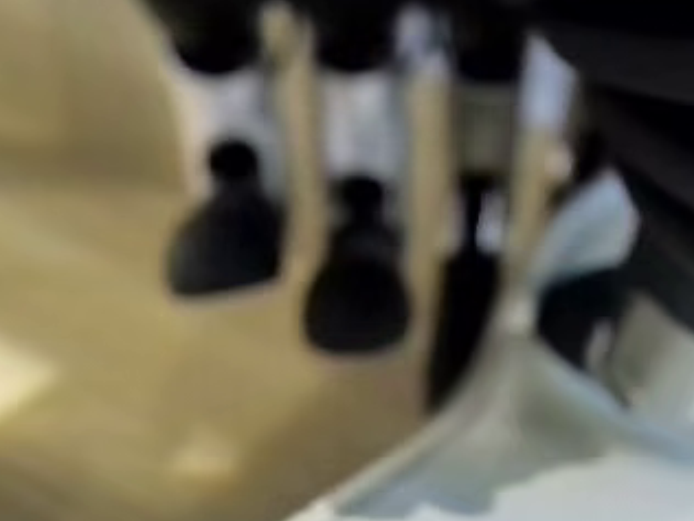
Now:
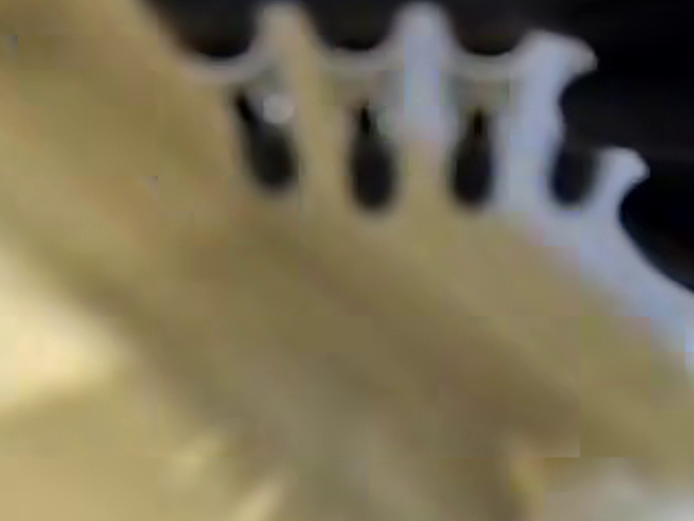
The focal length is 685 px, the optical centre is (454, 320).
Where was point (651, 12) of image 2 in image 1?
on the gripper
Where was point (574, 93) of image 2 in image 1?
on the gripper
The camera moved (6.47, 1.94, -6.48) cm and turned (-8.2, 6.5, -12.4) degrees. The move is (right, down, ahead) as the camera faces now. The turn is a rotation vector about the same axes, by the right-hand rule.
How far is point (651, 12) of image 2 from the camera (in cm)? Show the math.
Same point in image 1: it moves with the camera, so can't triangulate
Estimated depth: about 6.2 cm
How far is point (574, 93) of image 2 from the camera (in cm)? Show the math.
Same point in image 1: it moves with the camera, so can't triangulate
Estimated depth: about 7.2 cm
